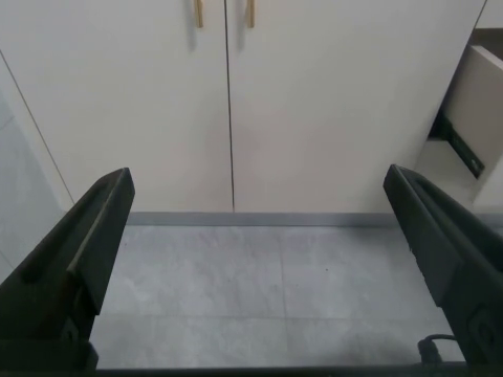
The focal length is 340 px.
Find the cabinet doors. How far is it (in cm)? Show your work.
Pixel: (321, 94)
Edges: (231, 106), (438, 106)
Apparent size = 438 - 231 = 207 px
True size: about 41.2 cm
Distance = focal length * true size / apparent size = 340 * 41.2 / 207 = 67.7 cm
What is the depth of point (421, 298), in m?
0.845
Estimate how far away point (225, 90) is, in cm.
65.1
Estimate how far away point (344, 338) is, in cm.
78.6
